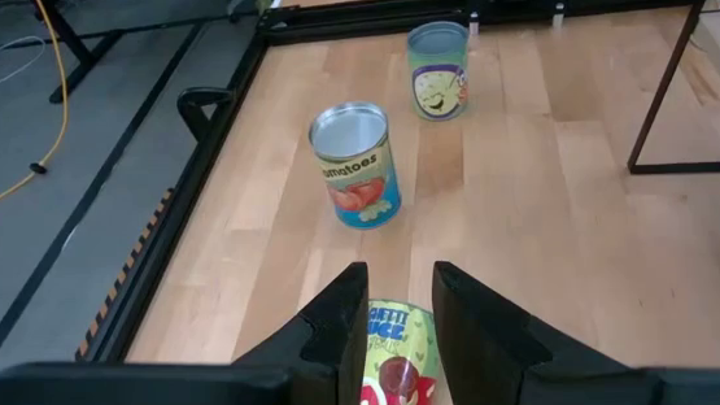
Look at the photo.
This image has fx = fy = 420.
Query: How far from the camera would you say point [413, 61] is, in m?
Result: 0.442 m
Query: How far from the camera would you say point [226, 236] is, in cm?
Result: 43.4 cm
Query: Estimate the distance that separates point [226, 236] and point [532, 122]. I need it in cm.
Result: 34.9 cm
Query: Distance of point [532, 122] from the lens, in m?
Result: 0.457 m
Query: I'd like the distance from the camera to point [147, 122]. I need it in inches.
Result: 83.9 in
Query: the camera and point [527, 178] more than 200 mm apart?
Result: Yep
